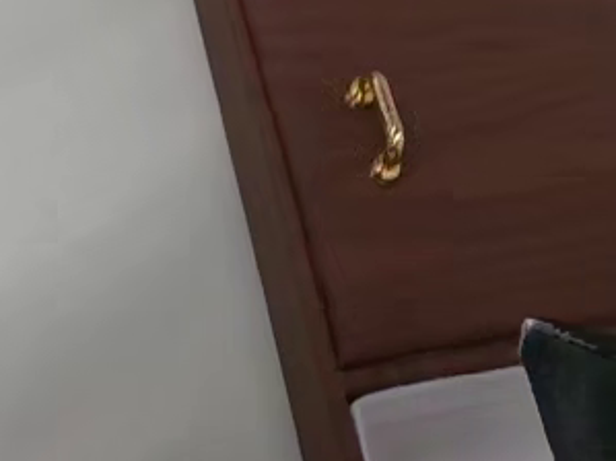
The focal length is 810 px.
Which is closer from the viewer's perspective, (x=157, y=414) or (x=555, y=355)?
(x=555, y=355)

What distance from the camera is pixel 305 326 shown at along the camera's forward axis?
0.127 metres

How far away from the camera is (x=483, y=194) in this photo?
13.7 centimetres

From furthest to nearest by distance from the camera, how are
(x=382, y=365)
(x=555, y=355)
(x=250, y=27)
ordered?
(x=250, y=27)
(x=382, y=365)
(x=555, y=355)

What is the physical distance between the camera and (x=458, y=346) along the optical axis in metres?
0.125

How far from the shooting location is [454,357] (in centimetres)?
12.4

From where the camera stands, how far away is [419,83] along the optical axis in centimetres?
14.4

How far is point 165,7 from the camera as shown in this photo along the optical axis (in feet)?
0.585

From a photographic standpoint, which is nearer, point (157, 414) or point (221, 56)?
point (157, 414)

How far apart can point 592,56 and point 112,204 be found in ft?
0.304

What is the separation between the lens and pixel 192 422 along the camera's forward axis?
13.8 cm

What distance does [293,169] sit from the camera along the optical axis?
13.3cm

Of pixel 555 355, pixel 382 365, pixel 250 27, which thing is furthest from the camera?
pixel 250 27

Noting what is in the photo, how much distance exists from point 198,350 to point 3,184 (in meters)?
0.051

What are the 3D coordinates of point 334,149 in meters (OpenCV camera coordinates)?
(0.004, -0.013, 0.136)

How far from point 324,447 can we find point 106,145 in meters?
0.076

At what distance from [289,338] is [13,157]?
67mm

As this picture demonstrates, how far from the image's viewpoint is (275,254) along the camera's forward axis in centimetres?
14.1

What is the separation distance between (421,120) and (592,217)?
3.2 centimetres

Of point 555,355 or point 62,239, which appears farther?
point 62,239

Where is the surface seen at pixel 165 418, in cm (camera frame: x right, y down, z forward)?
(-2.5, 3.3, 13.8)

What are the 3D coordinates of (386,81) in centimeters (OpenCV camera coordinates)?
(1.2, -2.5, 13.8)

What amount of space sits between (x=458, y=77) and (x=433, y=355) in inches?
2.02
